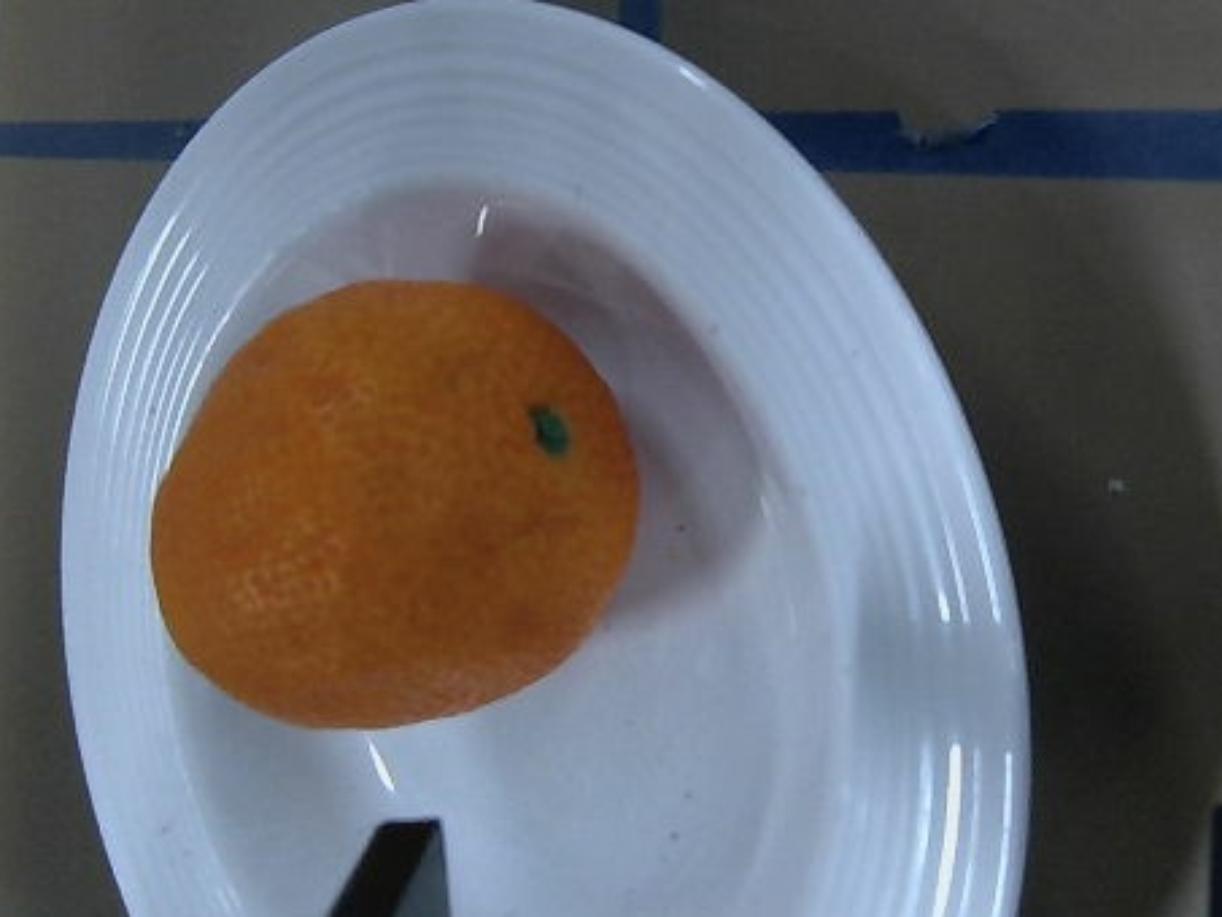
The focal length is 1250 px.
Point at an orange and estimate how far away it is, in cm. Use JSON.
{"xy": [395, 508], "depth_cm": 17.4}
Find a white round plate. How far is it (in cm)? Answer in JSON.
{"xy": [751, 821], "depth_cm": 20.5}
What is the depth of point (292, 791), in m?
0.263
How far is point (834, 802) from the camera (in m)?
0.178
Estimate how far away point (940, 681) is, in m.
0.163
